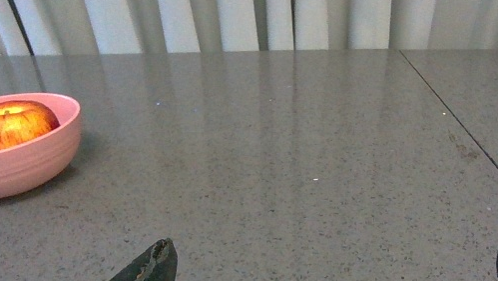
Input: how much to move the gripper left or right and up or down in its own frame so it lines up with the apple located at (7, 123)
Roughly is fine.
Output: left 24 centimeters, then down 6 centimeters
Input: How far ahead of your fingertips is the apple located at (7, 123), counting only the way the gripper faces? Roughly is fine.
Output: 21 centimeters
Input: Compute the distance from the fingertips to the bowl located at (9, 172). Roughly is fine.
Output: 29 centimeters
